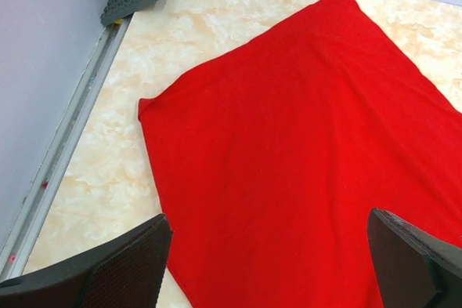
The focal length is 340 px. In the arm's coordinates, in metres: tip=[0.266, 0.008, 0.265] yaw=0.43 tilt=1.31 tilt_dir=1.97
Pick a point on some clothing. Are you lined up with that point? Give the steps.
Clothing: pixel (303, 132)
Going straight down, the gripper lands at: (250, 288)
Error right in the image ≈ 0.065 m
Error up in the image ≈ 0.200 m
Image right, in the arm's axes = (cos(yaw), sin(yaw)) = (cos(0.43), sin(0.43)) = (0.909, 0.417)
Image up, in the arm's axes = (-sin(yaw), cos(yaw)) = (-0.417, 0.909)
Move = error right · image right + error up · image up = 0.065 · (0.909, 0.417) + 0.200 · (-0.417, 0.909) = (-0.024, 0.209) m
Goal = tip + move = (0.266, 0.008) + (-0.024, 0.209) = (0.242, 0.217) m
Distance to move = √((-0.024)² + 0.209²) = 0.210 m
Lined up (within 0.02 m)? 0.210 ≥ 0.02, so no
